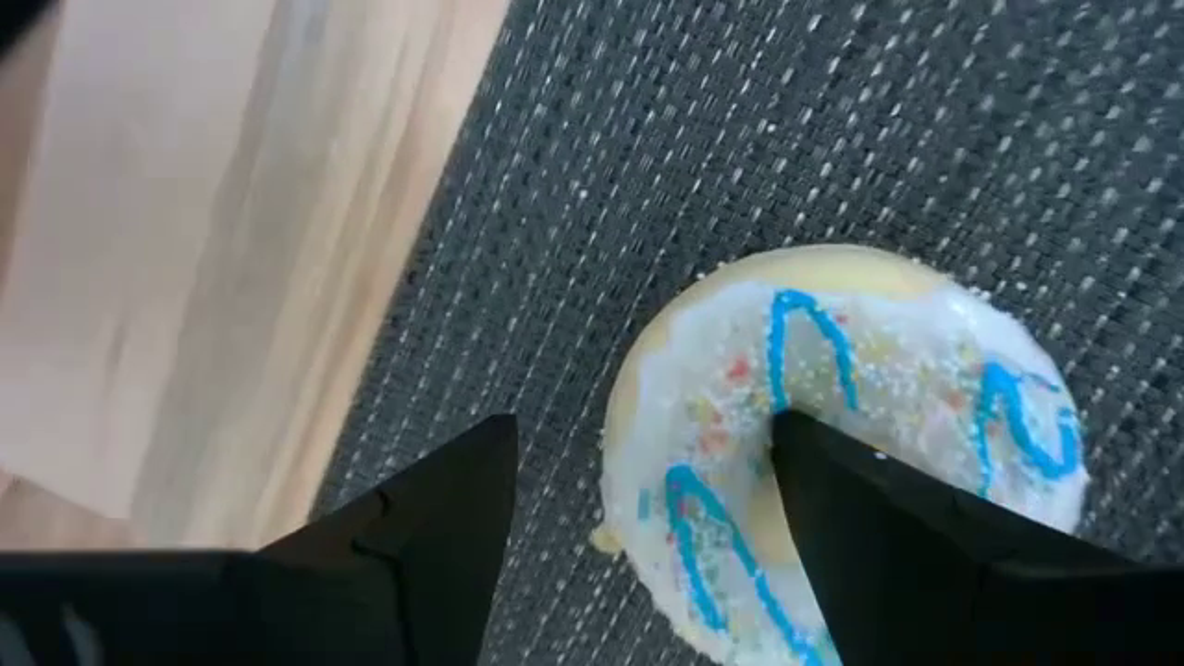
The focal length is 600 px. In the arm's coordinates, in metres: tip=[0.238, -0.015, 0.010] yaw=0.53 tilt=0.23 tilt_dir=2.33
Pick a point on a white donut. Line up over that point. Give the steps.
White donut: at (824, 326)
Spot straight below the gripper: (651, 444)
Gap right in the image ~ 0.029 m
Gap up in the image ~ 0.022 m
Image right, in the arm's axes = (cos(yaw), sin(yaw)) = (cos(0.53), sin(0.53)) = (0.863, 0.506)
Image up, in the arm's axes = (-sin(yaw), cos(yaw)) = (-0.506, 0.863)
Move = gap right * image right + gap up * image up = 0.029 * (0.863, 0.506) + 0.022 * (-0.506, 0.863) = (0.014, 0.034) m
New position = tip + move = (0.238, -0.015) + (0.014, 0.034) = (0.252, 0.019) m
Length of the move = sqrt(0.014**2 + 0.034**2) = 0.037 m
Lined up before the move (within 0.02 m)? 0.037 >= 0.02, so no
